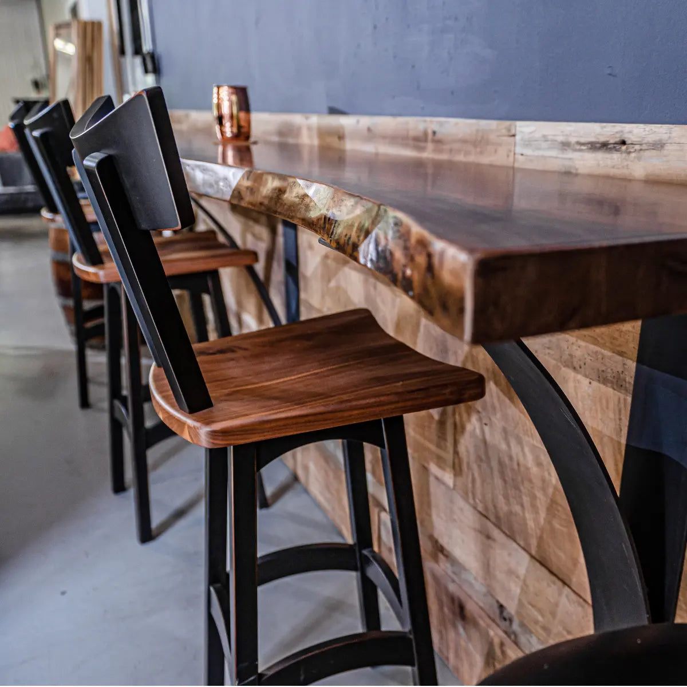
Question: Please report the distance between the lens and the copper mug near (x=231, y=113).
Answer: 2.12 meters

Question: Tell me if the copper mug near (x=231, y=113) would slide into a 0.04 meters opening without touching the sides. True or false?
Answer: false

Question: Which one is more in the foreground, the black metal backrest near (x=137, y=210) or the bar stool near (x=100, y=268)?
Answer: the black metal backrest

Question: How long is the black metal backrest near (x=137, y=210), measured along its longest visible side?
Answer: 0.40 meters

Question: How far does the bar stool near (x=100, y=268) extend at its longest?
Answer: 0.92 meters

